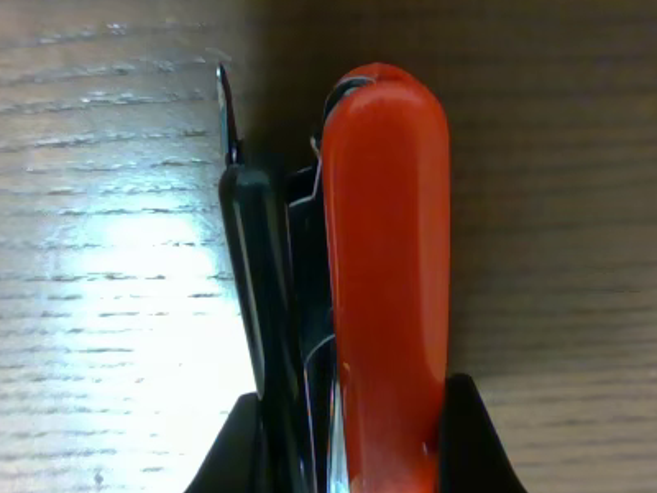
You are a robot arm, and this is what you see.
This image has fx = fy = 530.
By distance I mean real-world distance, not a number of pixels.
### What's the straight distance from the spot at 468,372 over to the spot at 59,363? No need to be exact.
8 cm or so.

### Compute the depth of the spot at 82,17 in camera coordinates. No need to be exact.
I'd estimate 8 cm.

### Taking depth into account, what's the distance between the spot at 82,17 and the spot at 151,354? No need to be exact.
The distance is about 6 cm.

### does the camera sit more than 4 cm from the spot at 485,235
Yes.

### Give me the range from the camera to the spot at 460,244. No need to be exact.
Roughly 9 cm from the viewpoint.

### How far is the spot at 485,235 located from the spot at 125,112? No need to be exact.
approx 6 cm

